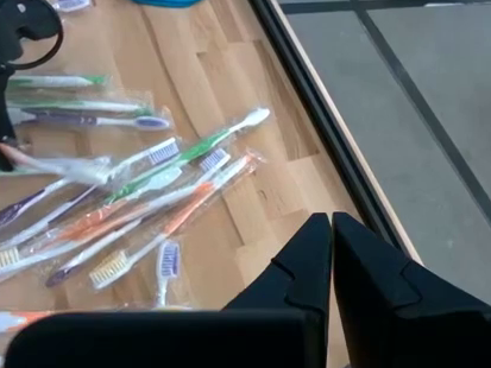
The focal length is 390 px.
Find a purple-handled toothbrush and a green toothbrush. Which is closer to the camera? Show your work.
Purple-handled toothbrush: pixel (45, 116), depth ≈ 35.1 cm
Green toothbrush: pixel (253, 118), depth ≈ 41.1 cm
Comparison: 35.1 < 41.1
Closer to the camera: purple-handled toothbrush
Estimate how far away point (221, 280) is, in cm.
33.6
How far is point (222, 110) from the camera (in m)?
0.420
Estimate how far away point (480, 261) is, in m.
1.498
